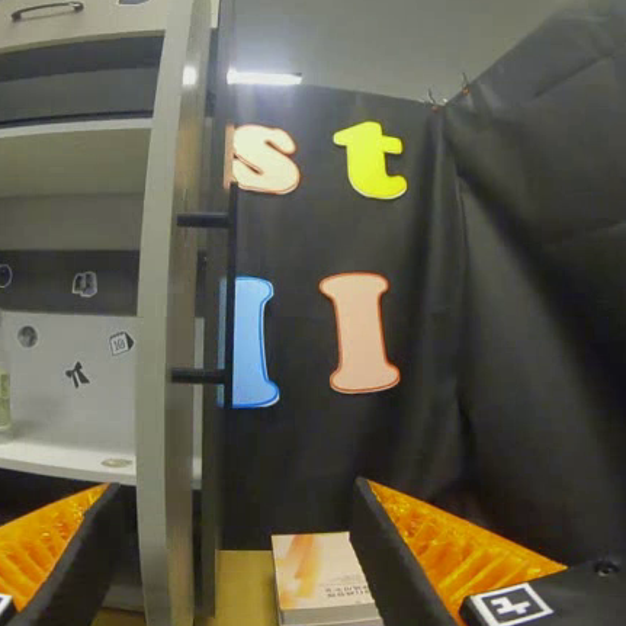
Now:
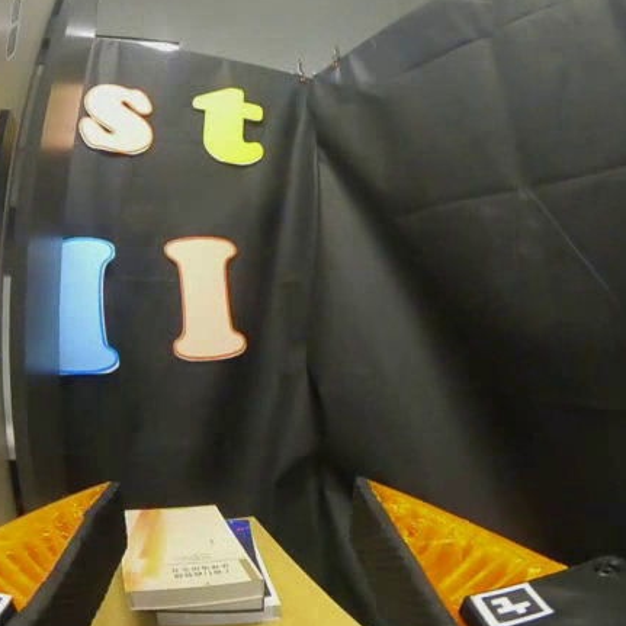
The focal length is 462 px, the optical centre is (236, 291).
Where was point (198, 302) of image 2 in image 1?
[353, 337]
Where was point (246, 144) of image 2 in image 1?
[389, 178]
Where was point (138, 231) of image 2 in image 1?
[294, 269]
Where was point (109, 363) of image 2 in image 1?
[270, 397]
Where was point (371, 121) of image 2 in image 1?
[507, 147]
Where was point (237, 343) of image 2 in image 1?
[391, 375]
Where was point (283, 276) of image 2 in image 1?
[432, 308]
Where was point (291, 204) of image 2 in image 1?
[436, 235]
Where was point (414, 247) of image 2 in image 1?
[560, 275]
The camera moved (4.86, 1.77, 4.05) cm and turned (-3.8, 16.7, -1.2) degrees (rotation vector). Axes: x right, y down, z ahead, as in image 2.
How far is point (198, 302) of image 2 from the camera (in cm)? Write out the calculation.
Same point in image 1: (353, 337)
Lens distortion: too large to triangulate
Estimated depth ≈ 103.2 cm
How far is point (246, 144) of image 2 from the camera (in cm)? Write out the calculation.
Same point in image 1: (389, 178)
Lens distortion: too large to triangulate
Estimated depth ≈ 118.5 cm
